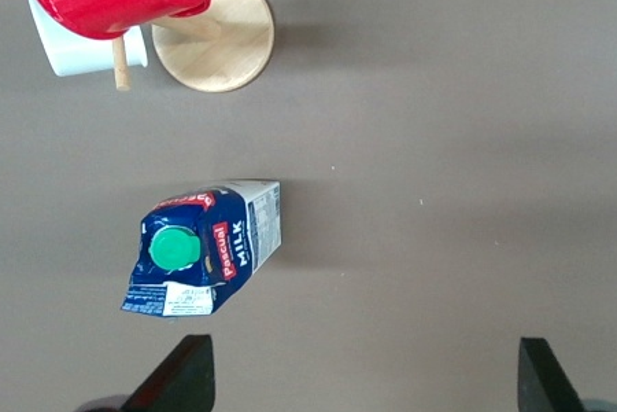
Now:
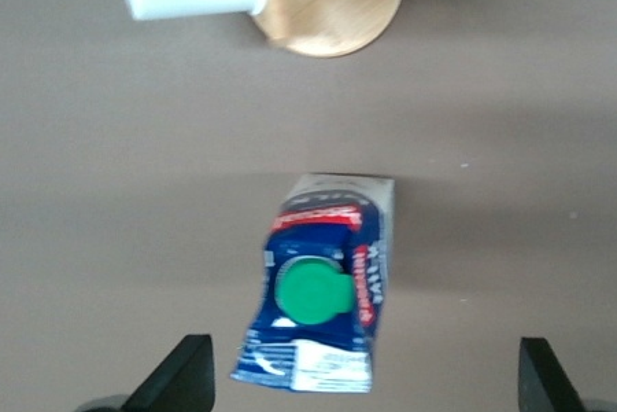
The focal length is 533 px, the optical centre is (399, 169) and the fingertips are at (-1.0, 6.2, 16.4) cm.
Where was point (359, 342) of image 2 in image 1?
[205, 279]
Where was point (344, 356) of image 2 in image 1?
[196, 290]
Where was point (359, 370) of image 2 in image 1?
[206, 299]
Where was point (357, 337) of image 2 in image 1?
[204, 276]
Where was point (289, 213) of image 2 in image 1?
[166, 200]
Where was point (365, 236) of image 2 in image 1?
[227, 216]
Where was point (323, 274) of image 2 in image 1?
[181, 237]
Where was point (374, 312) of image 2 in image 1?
[238, 271]
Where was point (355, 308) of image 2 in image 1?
[206, 260]
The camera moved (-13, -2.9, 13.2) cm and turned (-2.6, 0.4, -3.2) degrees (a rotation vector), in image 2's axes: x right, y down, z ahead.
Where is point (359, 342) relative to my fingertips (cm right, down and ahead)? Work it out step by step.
In image 1: (205, 279)
Lens distortion: small
Corrected for the turn = (205, 279) rotated by (2.6, -0.4, 3.2) degrees = (197, 243)
Disparity in x = 197 - 359 = -162 px
Pixels from centre = 197 - 399 = -202 px
Depth = (focal length * move right - pixels from centre * move ahead) / disparity = (533 * (-13) - (-202) * 13.2) / (-162) = (-6929 - (-2666.4)) / (-162) = -4262.6 / (-162) = 26.3 cm
Right of the camera = (x - centre x) * depth / focal length = (359 - 399) * 26.3 / 533 = -2.0 cm
Down from the camera = (y - centre y) * depth / focal length = (342 - 169) * 26.3 / 533 = 8.5 cm
From the fingertips = (right, down, depth) - fingertips = (-2.0, 8.5, 26.3) - (-1.0, 6.2, 16.4) = (-1.0, 2.3, 9.9) cm
Is that point where the fingertips would close? no
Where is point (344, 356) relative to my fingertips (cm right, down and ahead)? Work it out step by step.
In image 1: (196, 290)
Lens distortion: small
Corrected for the turn = (196, 290) rotated by (2.6, -0.4, 3.2) degrees = (188, 254)
Disparity in x = 188 - 344 = -156 px
Pixels from centre = 188 - 399 = -211 px
Depth = (focal length * move right - pixels from centre * move ahead) / disparity = (533 * (-13) - (-211) * 13.2) / (-156) = (-6929 - (-2785.2)) / (-156) = -4143.8 / (-156) = 26.6 cm
Right of the camera = (x - centre x) * depth / focal length = (344 - 399) * 26.6 / 533 = -2.7 cm
Down from the camera = (y - centre y) * depth / focal length = (356 - 169) * 26.6 / 533 = 9.3 cm
From the fingertips = (right, down, depth) - fingertips = (-2.7, 9.3, 26.6) - (-1.0, 6.2, 16.4) = (-1.7, 3.1, 10.2) cm
Is that point where the fingertips would close? no
